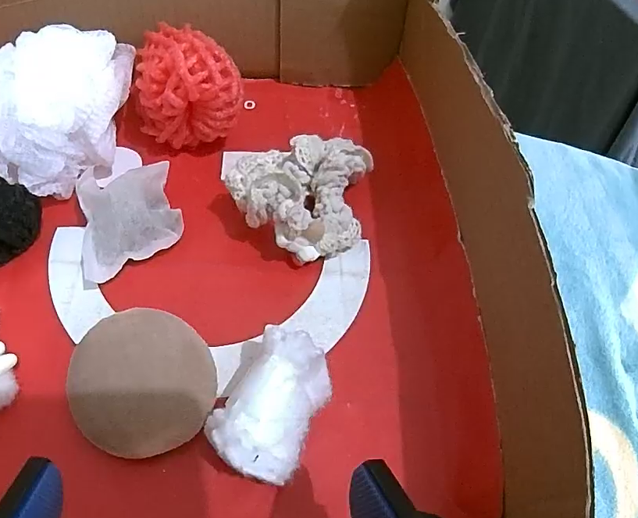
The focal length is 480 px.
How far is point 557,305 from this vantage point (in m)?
0.114

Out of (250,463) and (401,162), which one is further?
(401,162)

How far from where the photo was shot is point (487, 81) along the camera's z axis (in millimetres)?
953

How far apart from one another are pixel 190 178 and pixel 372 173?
0.089 meters

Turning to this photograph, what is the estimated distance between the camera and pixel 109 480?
0.136 m

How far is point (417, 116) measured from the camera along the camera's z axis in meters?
0.233

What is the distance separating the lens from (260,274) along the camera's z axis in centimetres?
19.5

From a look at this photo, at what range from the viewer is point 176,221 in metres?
0.191

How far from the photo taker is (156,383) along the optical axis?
5.91 inches

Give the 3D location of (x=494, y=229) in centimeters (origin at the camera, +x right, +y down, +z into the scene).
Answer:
(5.9, -1.1, 15.3)

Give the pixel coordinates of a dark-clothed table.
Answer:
(636, 37)

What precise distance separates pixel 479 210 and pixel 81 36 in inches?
7.38

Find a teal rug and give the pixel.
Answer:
(636, 327)

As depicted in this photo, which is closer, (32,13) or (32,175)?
(32,175)

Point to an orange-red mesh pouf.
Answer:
(187, 84)

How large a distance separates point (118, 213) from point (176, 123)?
5.5 centimetres

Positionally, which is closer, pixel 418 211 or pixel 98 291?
pixel 98 291

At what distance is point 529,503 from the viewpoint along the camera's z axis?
108 mm

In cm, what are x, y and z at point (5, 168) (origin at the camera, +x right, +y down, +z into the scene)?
(-13.6, -4.6, 18.0)

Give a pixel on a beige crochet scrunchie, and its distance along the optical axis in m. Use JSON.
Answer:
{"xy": [301, 194], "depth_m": 0.177}

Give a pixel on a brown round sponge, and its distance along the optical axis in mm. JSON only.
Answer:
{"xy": [141, 380], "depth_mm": 150}

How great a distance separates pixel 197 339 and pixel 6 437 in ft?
0.264
